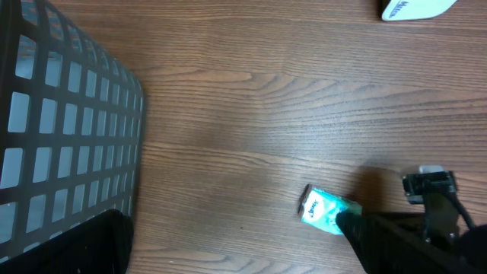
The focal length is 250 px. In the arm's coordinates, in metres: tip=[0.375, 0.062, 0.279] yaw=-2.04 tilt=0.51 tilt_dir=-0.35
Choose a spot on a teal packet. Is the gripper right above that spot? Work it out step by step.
Teal packet: at (322, 205)
Where the gripper would land: (256, 170)
Gap right in the picture ≈ 0.092 m
Gap up in the picture ≈ -0.045 m
Picture right, in the arm's axes = (cos(yaw), sin(yaw)) = (cos(-2.04), sin(-2.04)) = (-0.452, -0.892)
Picture up, in the arm's axes = (-sin(yaw), cos(yaw)) = (0.892, -0.452)
Move = gap right * picture right + gap up * picture up = 0.092 * (-0.452, -0.892) + (-0.045) * (0.892, -0.452) = (-0.082, -0.062) m
Goal = tip + move = (0.375, 0.062) + (-0.082, -0.062) = (0.293, 0.000) m
Length of the move = sqrt((-0.082)^2 + (-0.062)^2) = 0.103 m
Lined up (within 0.02 m)? 0.103 >= 0.02, so no
